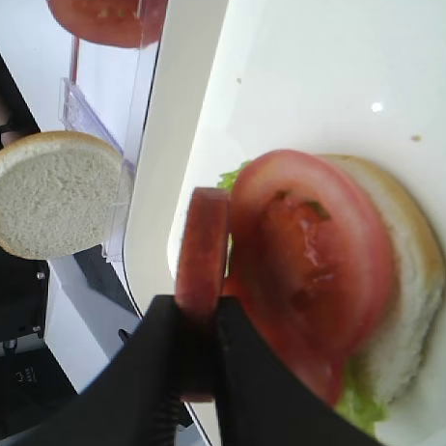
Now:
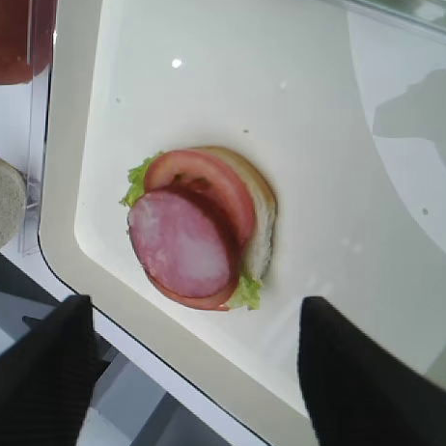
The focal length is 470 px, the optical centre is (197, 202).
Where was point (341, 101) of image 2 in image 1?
out of view
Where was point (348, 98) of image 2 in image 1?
out of view
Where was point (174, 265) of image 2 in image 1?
hidden
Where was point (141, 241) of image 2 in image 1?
hidden
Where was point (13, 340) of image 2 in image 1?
[101, 351]
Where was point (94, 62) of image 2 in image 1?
[221, 27]
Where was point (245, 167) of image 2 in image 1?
[399, 200]
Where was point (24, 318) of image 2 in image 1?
[120, 331]
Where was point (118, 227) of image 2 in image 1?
hidden
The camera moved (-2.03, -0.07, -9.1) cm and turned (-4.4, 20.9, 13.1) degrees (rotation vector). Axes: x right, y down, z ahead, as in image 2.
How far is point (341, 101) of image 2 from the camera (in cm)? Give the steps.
Match in image 1: out of view, so can't triangulate
Depth by eye ≈ 20.3 cm
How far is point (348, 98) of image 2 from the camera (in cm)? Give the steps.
Match in image 1: out of view, so can't triangulate
Depth by eye ≈ 20.1 cm
